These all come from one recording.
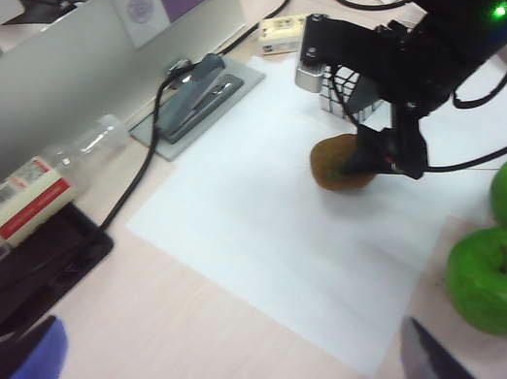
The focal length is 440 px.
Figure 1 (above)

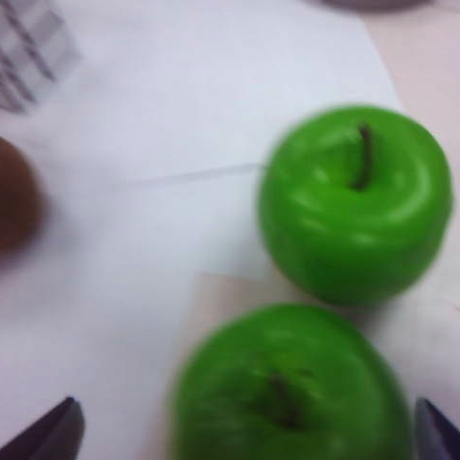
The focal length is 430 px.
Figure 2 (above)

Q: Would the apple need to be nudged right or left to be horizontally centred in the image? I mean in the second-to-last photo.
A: left
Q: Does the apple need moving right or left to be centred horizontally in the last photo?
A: left
